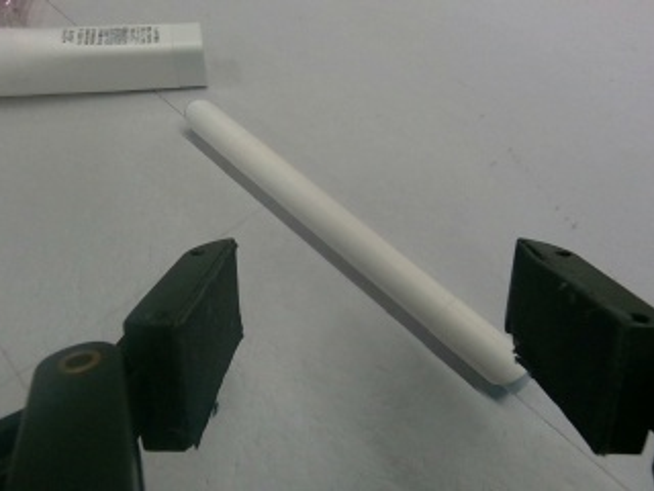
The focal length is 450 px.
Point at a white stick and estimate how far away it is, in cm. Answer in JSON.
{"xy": [342, 240], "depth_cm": 14.2}
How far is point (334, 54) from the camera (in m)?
0.211
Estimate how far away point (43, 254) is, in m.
0.138
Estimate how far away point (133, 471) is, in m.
0.047
